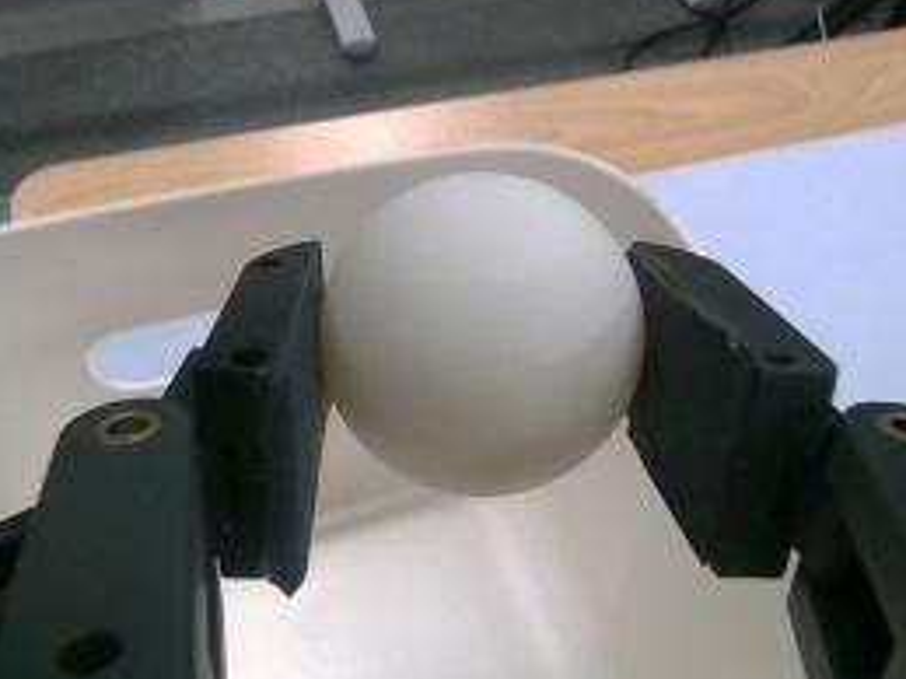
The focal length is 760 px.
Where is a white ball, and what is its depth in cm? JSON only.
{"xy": [480, 334], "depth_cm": 9.9}
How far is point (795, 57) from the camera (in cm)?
49.6
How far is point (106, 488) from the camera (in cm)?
6.7
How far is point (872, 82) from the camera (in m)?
0.49
